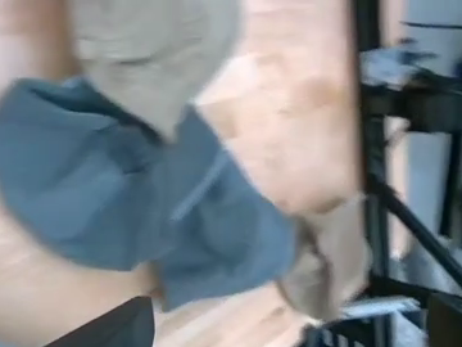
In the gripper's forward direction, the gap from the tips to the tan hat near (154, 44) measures 32 cm.
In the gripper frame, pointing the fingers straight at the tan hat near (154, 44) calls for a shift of 10 cm left and 9 cm up.
